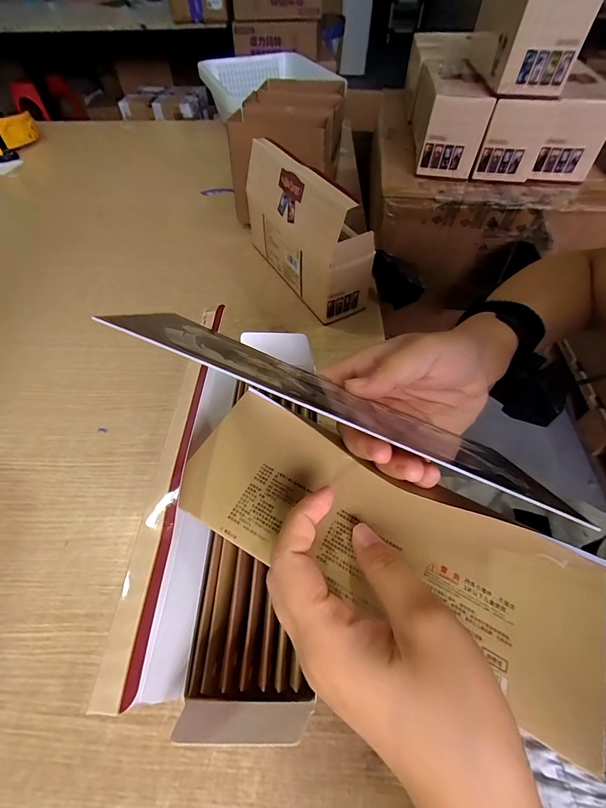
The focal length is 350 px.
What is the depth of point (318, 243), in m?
0.45
